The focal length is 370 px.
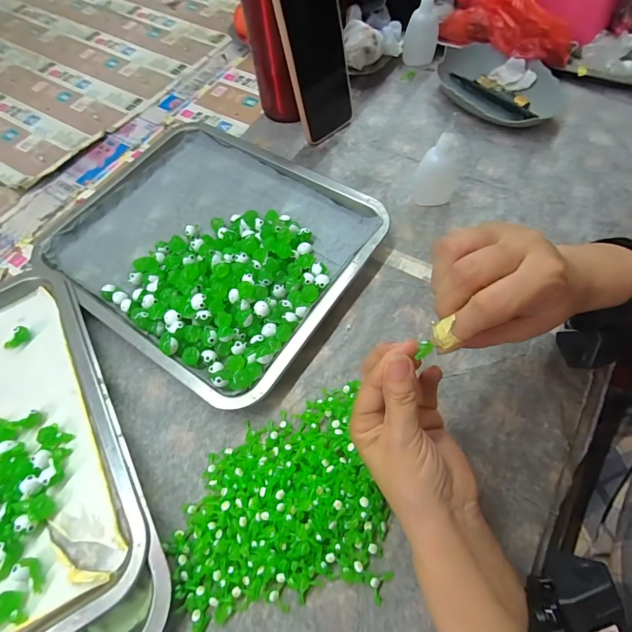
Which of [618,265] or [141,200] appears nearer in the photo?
[618,265]

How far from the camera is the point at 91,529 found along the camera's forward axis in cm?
28.4

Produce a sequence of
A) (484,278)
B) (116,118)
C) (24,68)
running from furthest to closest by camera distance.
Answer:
(24,68)
(116,118)
(484,278)

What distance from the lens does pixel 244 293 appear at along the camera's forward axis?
345 millimetres

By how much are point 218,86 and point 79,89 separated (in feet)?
0.698

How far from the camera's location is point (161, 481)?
0.298m

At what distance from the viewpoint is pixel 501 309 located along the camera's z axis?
187 mm

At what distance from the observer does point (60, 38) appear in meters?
0.619

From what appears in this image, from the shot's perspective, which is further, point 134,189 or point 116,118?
point 116,118

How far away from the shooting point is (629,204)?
1.292 ft

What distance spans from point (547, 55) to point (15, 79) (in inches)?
29.81

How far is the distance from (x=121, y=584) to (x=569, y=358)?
36.1 cm

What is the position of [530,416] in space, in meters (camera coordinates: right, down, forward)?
(0.175, 0.083, 0.305)

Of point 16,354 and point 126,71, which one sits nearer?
point 16,354

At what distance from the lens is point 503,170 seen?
42.8cm

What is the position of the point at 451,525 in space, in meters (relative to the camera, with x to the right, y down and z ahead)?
(0.079, 0.122, 0.216)

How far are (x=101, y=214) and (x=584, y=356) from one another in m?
0.493

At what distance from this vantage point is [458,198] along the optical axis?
16.37 inches

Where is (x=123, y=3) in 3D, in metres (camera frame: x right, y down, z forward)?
(-0.339, -0.549, 0.656)

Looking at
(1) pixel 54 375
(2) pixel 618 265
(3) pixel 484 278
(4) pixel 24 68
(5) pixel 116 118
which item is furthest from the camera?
(4) pixel 24 68

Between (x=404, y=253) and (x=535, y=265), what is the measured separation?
20.1cm

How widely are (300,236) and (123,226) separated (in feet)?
0.682

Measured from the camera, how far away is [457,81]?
494 millimetres
